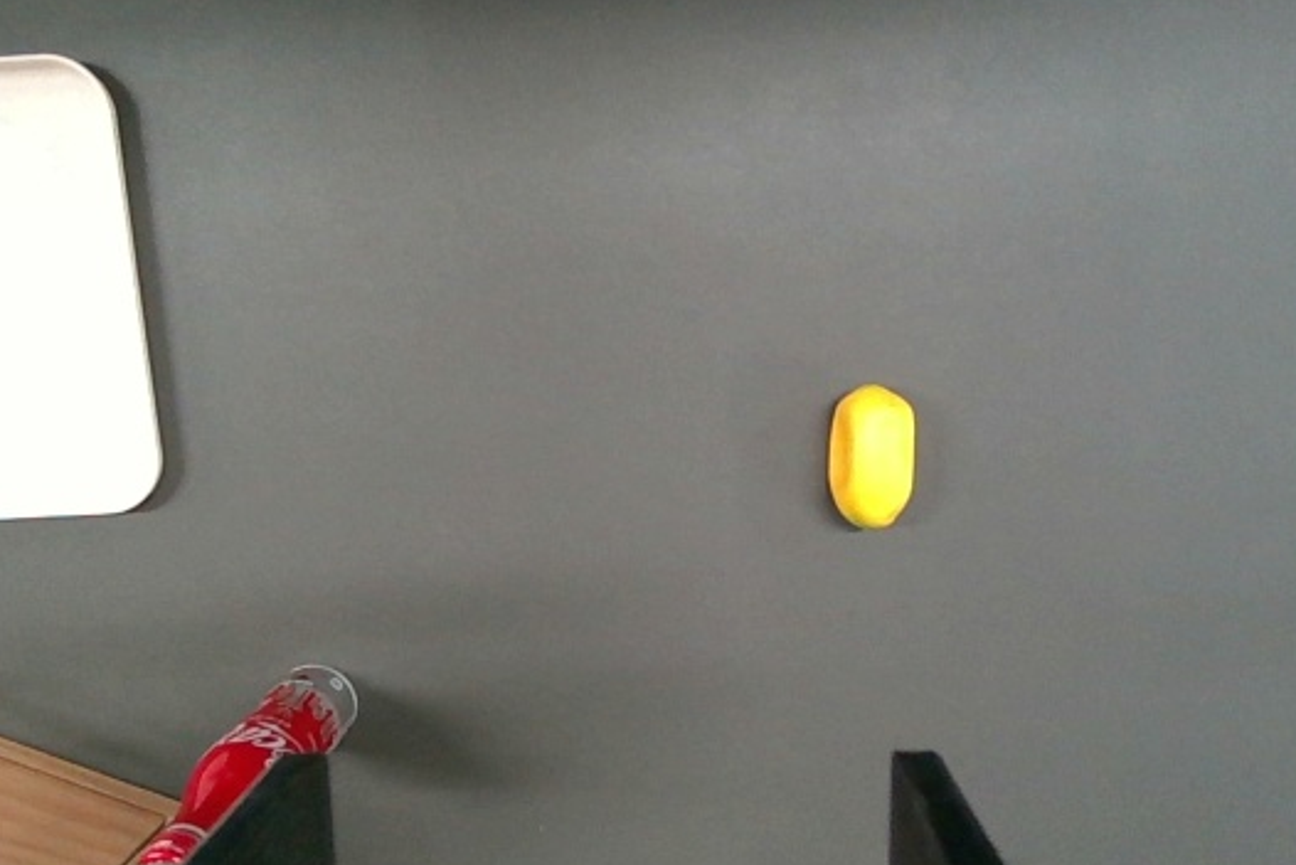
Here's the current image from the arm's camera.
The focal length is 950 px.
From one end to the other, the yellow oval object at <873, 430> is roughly eight centimetres.
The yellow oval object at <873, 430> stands four centimetres high.
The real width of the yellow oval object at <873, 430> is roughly five centimetres.
